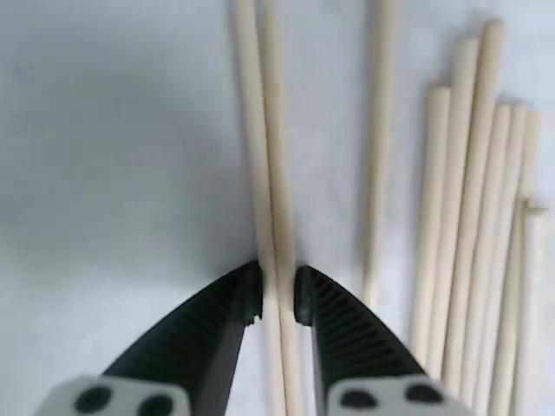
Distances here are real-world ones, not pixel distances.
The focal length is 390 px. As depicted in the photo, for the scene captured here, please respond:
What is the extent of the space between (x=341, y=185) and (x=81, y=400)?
0.304ft

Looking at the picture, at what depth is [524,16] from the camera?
0.125m

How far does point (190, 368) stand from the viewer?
0.086 m

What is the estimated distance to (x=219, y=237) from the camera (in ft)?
0.426

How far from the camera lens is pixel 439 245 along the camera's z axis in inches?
5.58

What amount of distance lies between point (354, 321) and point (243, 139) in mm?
64

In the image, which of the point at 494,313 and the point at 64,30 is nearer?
the point at 64,30

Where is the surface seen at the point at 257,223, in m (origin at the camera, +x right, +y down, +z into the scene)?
(-0.009, 0.005, 0.129)

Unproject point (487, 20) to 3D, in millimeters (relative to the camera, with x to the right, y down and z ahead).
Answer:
(64, -60, 124)

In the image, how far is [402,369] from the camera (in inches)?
3.37

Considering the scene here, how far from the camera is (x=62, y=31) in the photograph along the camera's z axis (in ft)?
0.352

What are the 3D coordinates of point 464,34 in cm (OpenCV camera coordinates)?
(5.7, -5.5, 12.4)

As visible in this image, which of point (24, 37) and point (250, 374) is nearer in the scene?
point (24, 37)

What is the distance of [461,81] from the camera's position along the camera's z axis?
12.5 centimetres

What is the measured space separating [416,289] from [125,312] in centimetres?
10.4

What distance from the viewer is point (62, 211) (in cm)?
12.0

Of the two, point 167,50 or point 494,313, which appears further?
point 494,313

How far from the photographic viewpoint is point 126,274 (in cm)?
12.8

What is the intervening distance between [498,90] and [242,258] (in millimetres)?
102

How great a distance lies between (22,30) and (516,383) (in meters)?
0.214

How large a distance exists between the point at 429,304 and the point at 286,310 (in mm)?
54
